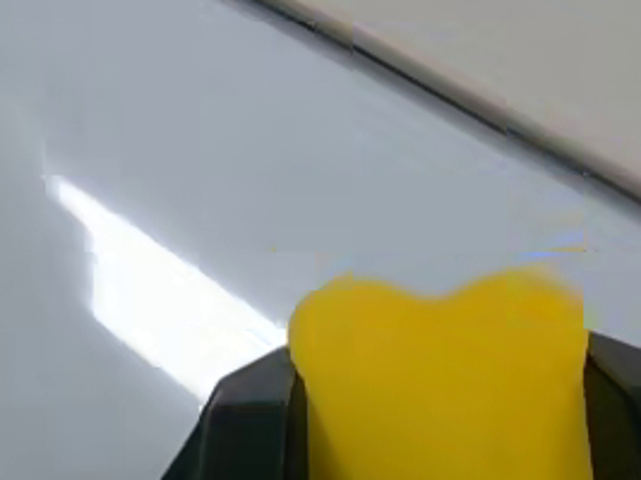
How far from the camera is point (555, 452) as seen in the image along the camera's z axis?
0.282 ft

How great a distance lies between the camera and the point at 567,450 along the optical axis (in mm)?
86

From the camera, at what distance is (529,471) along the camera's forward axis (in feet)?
0.28

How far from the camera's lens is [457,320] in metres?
0.09

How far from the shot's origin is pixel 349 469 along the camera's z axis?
8.6 cm

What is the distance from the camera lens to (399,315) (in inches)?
3.74

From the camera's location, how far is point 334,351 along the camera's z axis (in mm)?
93

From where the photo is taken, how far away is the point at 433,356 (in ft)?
0.30

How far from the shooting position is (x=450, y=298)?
0.318ft
